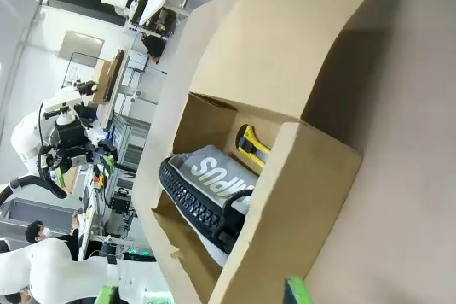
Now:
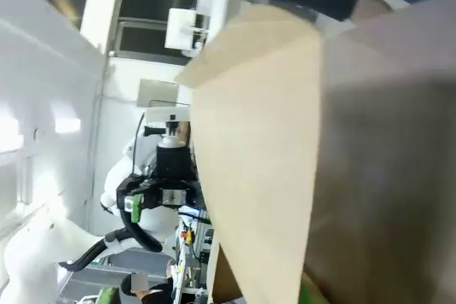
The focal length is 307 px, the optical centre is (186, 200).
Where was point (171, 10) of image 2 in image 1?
out of view
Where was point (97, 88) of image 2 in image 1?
[23, 34]
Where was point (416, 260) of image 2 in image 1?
[366, 74]
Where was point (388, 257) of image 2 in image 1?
[343, 81]
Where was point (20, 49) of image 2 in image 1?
out of view
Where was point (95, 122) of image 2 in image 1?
[14, 69]
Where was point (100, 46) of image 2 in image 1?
out of view
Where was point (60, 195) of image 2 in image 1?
out of view
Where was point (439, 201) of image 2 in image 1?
[379, 37]
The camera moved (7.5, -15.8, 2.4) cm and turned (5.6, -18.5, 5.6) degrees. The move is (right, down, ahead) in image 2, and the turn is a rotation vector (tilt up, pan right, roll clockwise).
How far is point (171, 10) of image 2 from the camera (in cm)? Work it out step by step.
Match in image 1: out of view, so can't triangulate
Estimated depth ≈ 387.9 cm
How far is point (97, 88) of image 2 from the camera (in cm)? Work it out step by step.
Match in image 1: (23, 34)
Lens distortion: too large to triangulate
Estimated depth ≈ 532.5 cm
